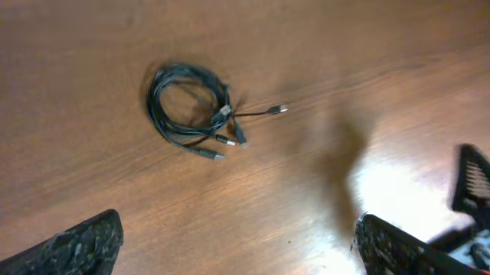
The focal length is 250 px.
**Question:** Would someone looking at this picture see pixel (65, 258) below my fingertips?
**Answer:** yes

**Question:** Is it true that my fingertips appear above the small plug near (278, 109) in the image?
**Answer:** no

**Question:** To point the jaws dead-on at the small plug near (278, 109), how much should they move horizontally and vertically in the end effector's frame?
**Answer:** right by 5.3 cm, down by 6.4 cm

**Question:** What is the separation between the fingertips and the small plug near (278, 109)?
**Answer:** 32.2 cm

